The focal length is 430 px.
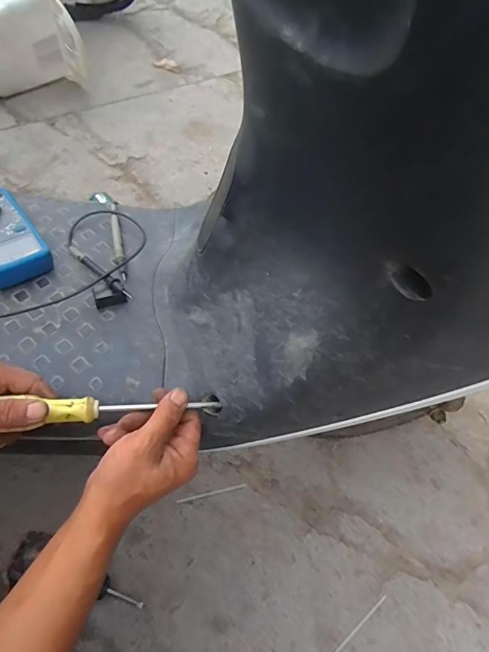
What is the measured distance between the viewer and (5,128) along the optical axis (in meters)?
1.08

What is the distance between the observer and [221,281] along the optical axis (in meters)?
0.41

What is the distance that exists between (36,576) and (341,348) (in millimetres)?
303

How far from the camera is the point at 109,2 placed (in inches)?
54.12

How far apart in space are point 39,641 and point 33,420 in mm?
162

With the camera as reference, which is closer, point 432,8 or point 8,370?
point 432,8

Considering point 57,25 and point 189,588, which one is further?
point 57,25

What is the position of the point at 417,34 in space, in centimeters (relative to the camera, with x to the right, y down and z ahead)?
(5.4, -9.2, 13.6)

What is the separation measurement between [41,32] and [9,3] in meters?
0.09

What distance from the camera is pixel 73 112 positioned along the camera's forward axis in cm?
115.0

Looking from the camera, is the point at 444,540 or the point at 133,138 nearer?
the point at 444,540

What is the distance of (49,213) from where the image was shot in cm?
53.4

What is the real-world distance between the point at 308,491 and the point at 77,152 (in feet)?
3.21

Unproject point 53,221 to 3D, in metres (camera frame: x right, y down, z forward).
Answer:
(-0.247, -0.136, 0.529)

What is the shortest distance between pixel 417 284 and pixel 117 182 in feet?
3.12

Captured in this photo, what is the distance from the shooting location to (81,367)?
436 millimetres

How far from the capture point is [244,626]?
0.63 metres

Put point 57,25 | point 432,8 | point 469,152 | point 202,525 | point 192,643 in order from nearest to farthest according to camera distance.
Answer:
point 432,8 < point 469,152 < point 192,643 < point 202,525 < point 57,25

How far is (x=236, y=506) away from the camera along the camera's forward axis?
0.71 metres

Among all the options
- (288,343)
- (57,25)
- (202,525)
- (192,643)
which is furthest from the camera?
(57,25)

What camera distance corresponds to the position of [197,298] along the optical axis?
441 millimetres

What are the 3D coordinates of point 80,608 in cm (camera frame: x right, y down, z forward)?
(-12.9, 22.1, 33.1)

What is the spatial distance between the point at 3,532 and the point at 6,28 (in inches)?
46.04
